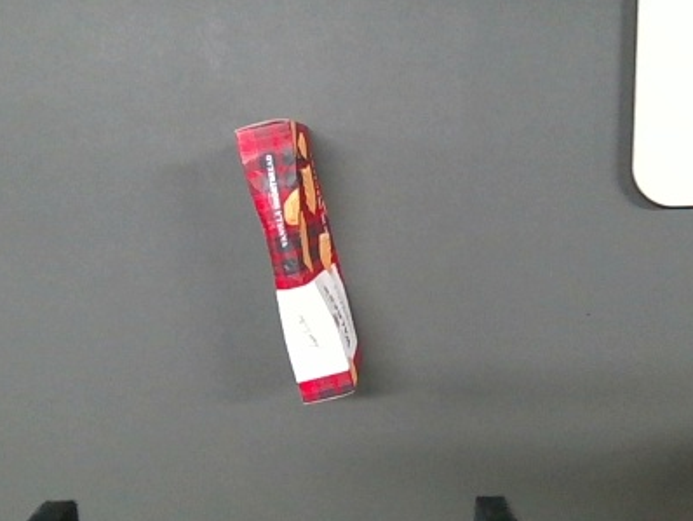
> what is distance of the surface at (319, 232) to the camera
Close to 22.0 in.
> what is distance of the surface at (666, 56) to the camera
Close to 22.4 in.
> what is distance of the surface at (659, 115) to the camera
Close to 22.6 in.
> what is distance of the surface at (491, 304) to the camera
Close to 23.6 in.
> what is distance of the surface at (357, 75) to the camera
Close to 22.8 in.
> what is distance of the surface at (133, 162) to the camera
Close to 23.3 in.
